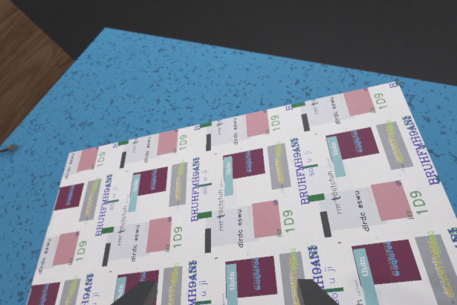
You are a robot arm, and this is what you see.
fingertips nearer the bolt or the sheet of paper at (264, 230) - the sheet of paper
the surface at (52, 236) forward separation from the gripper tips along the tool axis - 10.1 cm
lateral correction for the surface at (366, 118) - right
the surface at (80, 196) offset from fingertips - left 13.5 cm, up 0.2 cm, forward 11.8 cm
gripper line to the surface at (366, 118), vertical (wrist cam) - up 6.9 cm
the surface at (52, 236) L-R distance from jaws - left 15.1 cm
